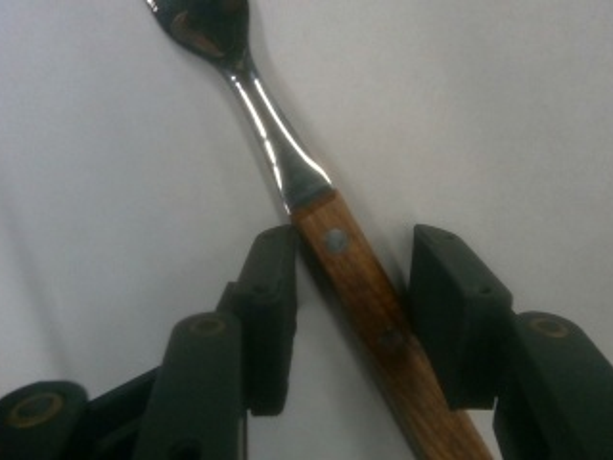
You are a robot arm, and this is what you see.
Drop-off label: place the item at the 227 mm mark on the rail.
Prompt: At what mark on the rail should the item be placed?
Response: 227 mm

Prompt: Estimate the distance from the camera to the wooden handle seen at <359, 282>. I need it in cm. No need to be exact.
Response: 10

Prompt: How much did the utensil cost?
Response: I can't tell its price from the photo.

Prompt: Compute the depth of pixel <127, 344> in camera coordinates. I need it in cm. No need to be exact.
Response: 11

Prompt: How far from the camera would you say pixel <502, 54> is? I need it in cm. No need to be exact.
Response: 11

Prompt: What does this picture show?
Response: A shiny metal utensil with a riveted wooden handle lies on a plain white surface between two dark gripper fingers.

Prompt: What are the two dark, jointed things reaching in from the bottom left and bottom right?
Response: Gripper fingers

